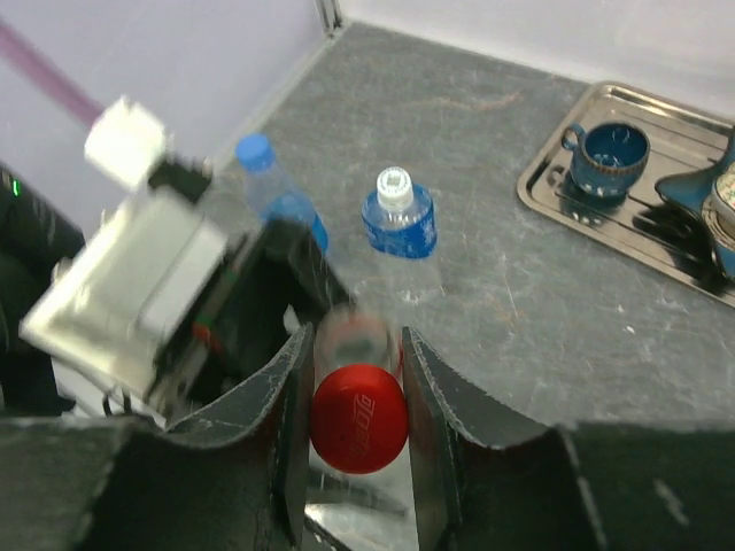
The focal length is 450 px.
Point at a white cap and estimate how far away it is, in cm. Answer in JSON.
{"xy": [394, 188], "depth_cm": 37.9}
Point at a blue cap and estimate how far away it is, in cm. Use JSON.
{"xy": [255, 152], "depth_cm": 40.4}
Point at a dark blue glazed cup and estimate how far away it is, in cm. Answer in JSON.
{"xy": [609, 155], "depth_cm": 56.3}
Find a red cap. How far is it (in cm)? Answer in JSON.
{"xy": [358, 419], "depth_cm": 12.3}
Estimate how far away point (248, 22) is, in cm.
71.3
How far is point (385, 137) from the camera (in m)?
0.682
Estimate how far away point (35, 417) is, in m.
0.205
